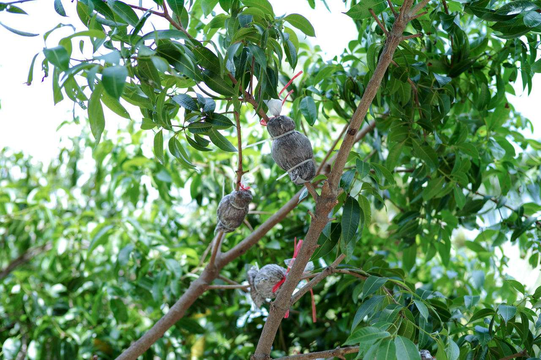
* **width across the wrapped root ball located at <291, 149>:** 2.3 inches
* **breadth of the air layering bundle located at <233, 209>:** 2.0 inches
* **longest side of the wrapped root ball located at <291, 149>:** 4.0 inches
